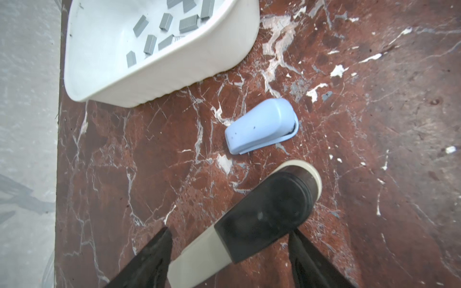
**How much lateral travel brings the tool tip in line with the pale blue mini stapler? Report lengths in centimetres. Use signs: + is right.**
+3

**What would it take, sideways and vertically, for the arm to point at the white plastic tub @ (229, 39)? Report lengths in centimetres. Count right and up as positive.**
+0, +10

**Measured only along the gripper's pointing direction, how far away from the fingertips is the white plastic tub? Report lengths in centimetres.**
9

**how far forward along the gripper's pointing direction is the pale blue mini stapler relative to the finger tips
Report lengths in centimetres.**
4

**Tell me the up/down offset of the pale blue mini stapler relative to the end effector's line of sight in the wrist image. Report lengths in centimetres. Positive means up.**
+5

